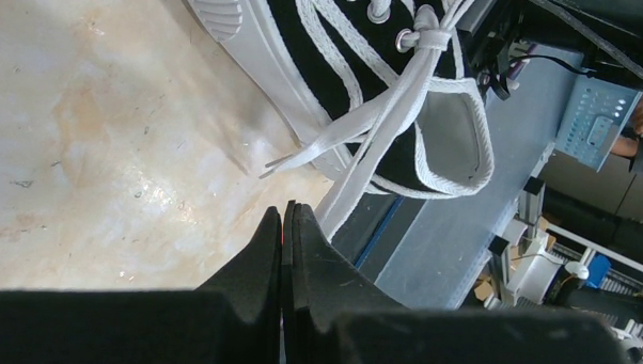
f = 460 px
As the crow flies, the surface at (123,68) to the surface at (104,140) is 2.8 cm.
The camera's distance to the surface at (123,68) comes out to 15.7 cm.
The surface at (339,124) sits 18.4 cm from the camera.
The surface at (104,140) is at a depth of 16.4 cm.
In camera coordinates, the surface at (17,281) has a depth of 16.1 cm.
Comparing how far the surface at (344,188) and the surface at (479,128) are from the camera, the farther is the surface at (479,128).
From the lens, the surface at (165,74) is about 17.2 cm away.
